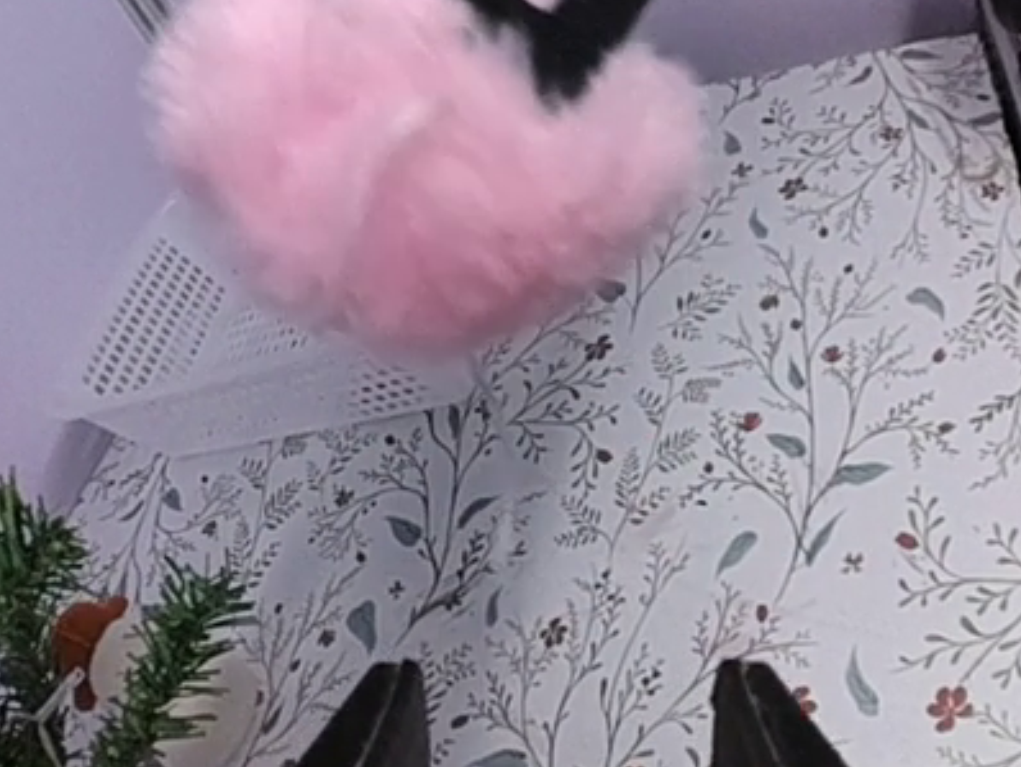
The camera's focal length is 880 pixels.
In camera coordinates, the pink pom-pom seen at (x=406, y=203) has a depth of 7.8 centimetres.
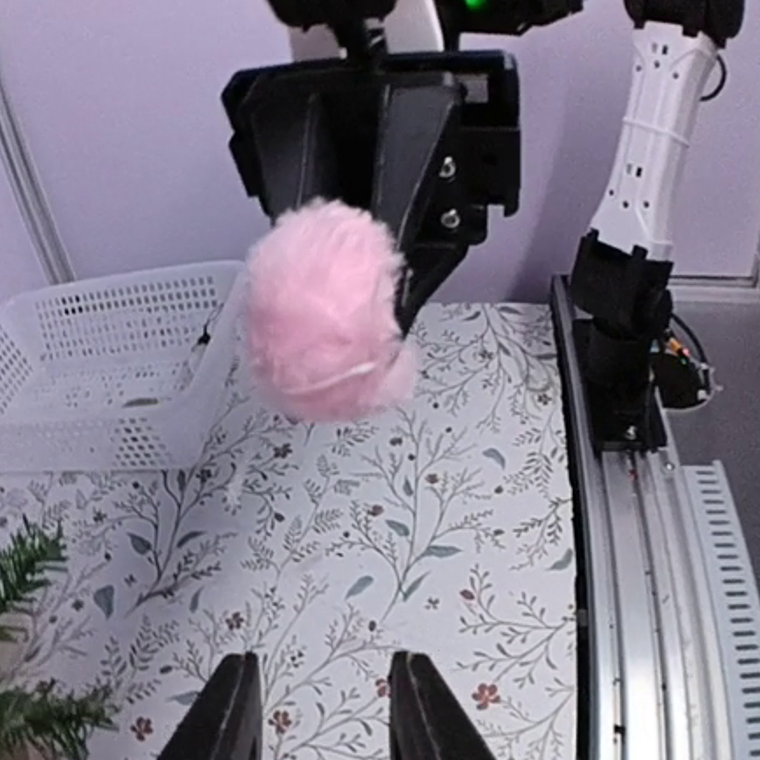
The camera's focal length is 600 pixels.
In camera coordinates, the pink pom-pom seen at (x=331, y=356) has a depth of 13.5 centimetres.
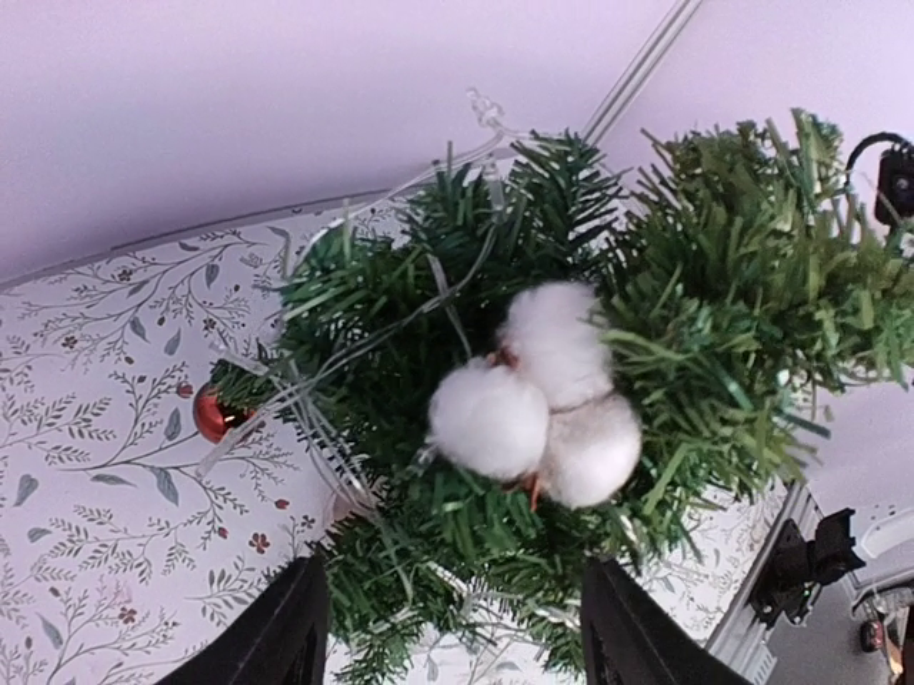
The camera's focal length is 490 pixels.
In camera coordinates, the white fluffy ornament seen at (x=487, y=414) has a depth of 10.5 centimetres.
